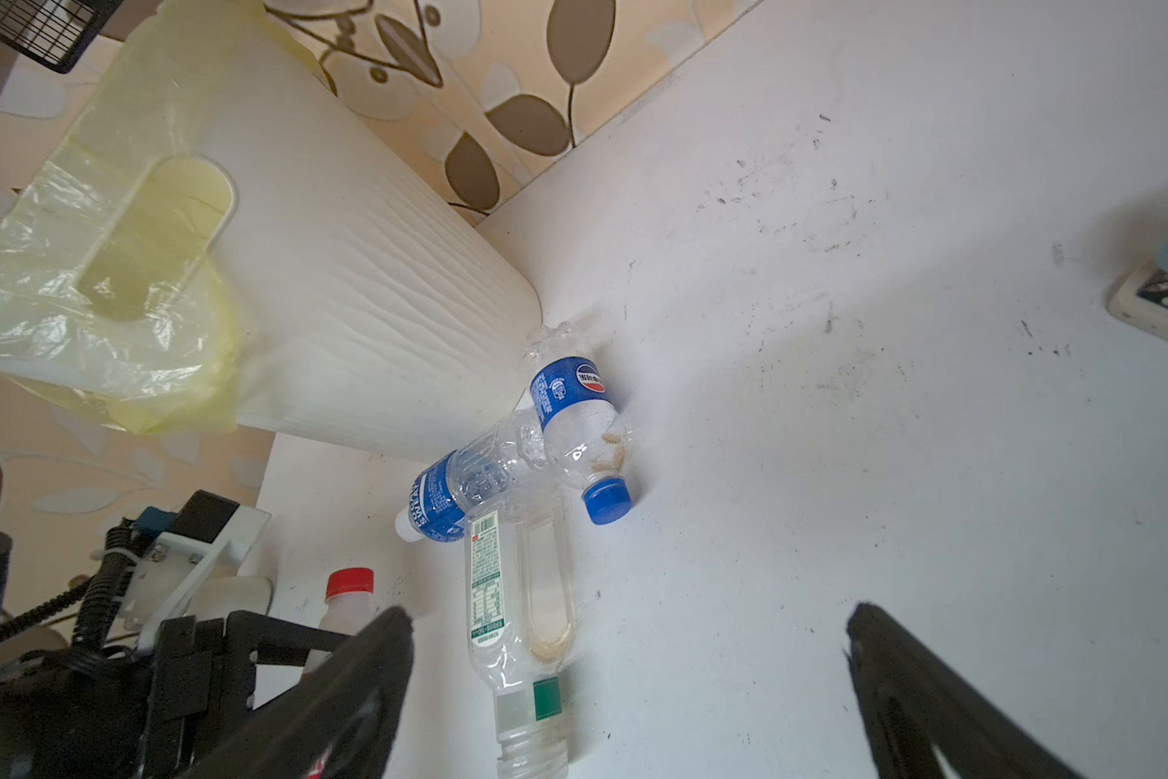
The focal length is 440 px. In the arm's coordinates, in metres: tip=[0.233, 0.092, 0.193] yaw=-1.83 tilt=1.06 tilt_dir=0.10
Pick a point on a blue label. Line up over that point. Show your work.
Blue label: at (571, 382)
Spot straight below the gripper: (819, 637)
Offset right in the image ≈ -0.133 m
Offset up in the image ≈ 0.156 m
Image right, in the arm's axes = (cos(yaw), sin(yaw)) = (cos(-1.83), sin(-1.83)) = (-0.256, -0.967)
Image up, in the arm's axes = (-sin(yaw), cos(yaw)) = (0.967, -0.256)
Move = offset right × image right + offset up × image up = -0.133 × (-0.256, -0.967) + 0.156 × (0.967, -0.256) = (0.185, 0.089) m
New position = tip + move = (0.233, 0.092) + (0.185, 0.089) = (0.418, 0.181) m
Distance to move = √(0.185² + 0.089²) = 0.205 m
Already lined up (within 0.02 m)? 0.205 ≥ 0.02, so no
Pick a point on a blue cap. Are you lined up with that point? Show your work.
Blue cap: at (605, 497)
Spot straight below the gripper: (819, 637)
Offset right in the image ≈ -0.112 m
Offset up in the image ≈ 0.077 m
Image right, in the arm's axes = (cos(yaw), sin(yaw)) = (cos(-1.83), sin(-1.83)) = (-0.256, -0.967)
Image up, in the arm's axes = (-sin(yaw), cos(yaw)) = (0.967, -0.256)
Move = offset right × image right + offset up × image up = -0.112 × (-0.256, -0.967) + 0.077 × (0.967, -0.256) = (0.103, 0.089) m
New position = tip + move = (0.233, 0.092) + (0.103, 0.089) = (0.336, 0.181) m
Distance to move = √(0.103² + 0.089²) = 0.136 m
Lined up (within 0.02 m)? 0.136 ≥ 0.02, so no
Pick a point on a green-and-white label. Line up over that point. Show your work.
Green-and-white label: at (483, 548)
Spot straight below the gripper: (819, 637)
Offset right in the image ≈ -0.199 m
Offset up in the image ≈ 0.050 m
Image right, in the arm's axes = (cos(yaw), sin(yaw)) = (cos(-1.83), sin(-1.83)) = (-0.256, -0.967)
Image up, in the arm's axes = (-sin(yaw), cos(yaw)) = (0.967, -0.256)
Move = offset right × image right + offset up × image up = -0.199 × (-0.256, -0.967) + 0.050 × (0.967, -0.256) = (0.099, 0.180) m
New position = tip + move = (0.233, 0.092) + (0.099, 0.180) = (0.332, 0.272) m
Distance to move = √(0.099² + 0.180²) = 0.205 m
Already lined up (within 0.02 m)? 0.205 ≥ 0.02, so no
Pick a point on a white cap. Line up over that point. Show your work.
White cap: at (405, 529)
Spot straight below the gripper: (819, 637)
Offset right in the image ≈ -0.322 m
Offset up in the image ≈ 0.076 m
Image right, in the arm's axes = (cos(yaw), sin(yaw)) = (cos(-1.83), sin(-1.83)) = (-0.256, -0.967)
Image up, in the arm's axes = (-sin(yaw), cos(yaw)) = (0.967, -0.256)
Move = offset right × image right + offset up × image up = -0.322 × (-0.256, -0.967) + 0.076 × (0.967, -0.256) = (0.156, 0.292) m
New position = tip + move = (0.233, 0.092) + (0.156, 0.292) = (0.389, 0.384) m
Distance to move = √(0.156² + 0.292²) = 0.331 m
Already lined up (within 0.02 m)? 0.331 ≥ 0.02, so no
